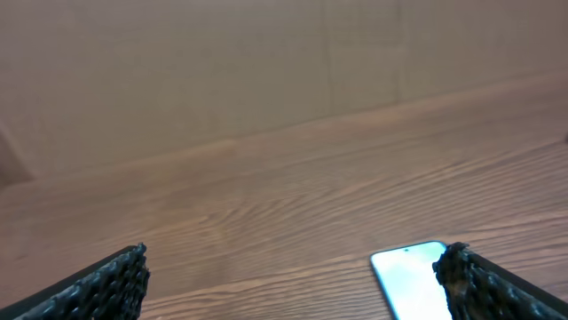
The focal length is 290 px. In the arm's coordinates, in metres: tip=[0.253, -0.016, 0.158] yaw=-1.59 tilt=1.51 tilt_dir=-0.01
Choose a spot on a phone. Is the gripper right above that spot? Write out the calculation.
Phone: pixel (414, 293)
Where the gripper would land: below the picture
Gap right in the picture ≈ 0.090 m
Gap up in the picture ≈ 0.095 m
Picture right, in the arm's axes = (cos(yaw), sin(yaw)) = (cos(-1.59), sin(-1.59)) = (-0.019, -1.000)
Picture up, in the arm's axes = (-sin(yaw), cos(yaw)) = (1.000, -0.019)
Move = gap right * picture right + gap up * picture up = 0.090 * (-0.019, -1.000) + 0.095 * (1.000, -0.019) = (0.093, -0.092) m
Target = tip + move = (0.253, -0.016) + (0.093, -0.092) = (0.346, -0.108) m
Length of the move = sqrt(0.093^2 + (-0.092)^2) = 0.131 m
Lined up (within 0.02 m)? 0.131 >= 0.02, so no
